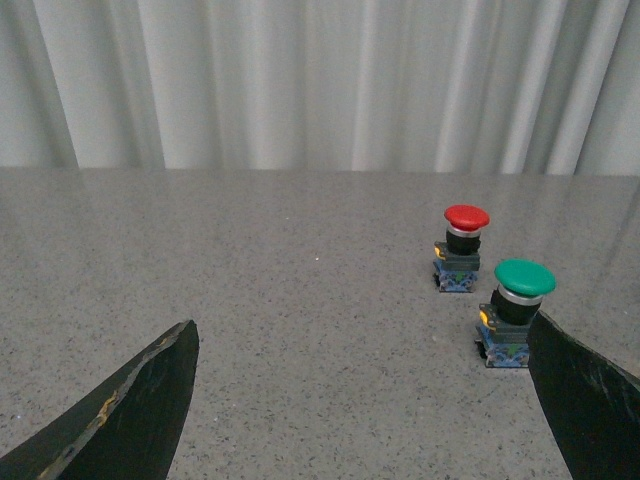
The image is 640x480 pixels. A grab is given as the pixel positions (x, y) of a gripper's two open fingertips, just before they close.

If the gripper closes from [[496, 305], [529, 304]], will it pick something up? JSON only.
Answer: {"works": false, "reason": "too_narrow"}

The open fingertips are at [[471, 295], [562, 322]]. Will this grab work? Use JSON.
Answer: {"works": true}

